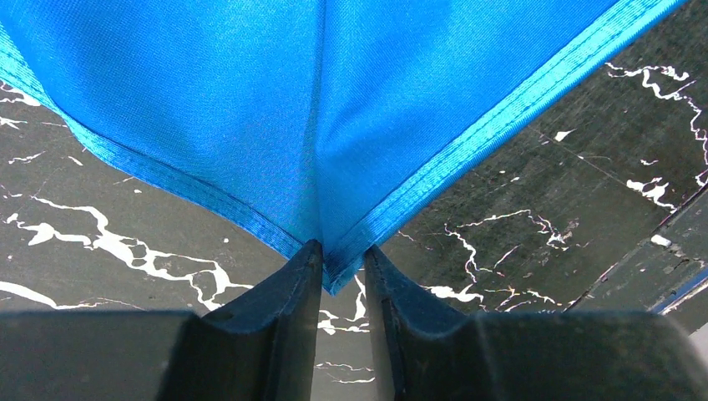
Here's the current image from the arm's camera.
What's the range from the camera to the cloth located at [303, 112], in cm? 12.6 centimeters.
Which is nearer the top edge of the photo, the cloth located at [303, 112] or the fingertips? The cloth located at [303, 112].
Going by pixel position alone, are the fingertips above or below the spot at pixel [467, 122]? Below.
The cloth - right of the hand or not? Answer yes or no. No.
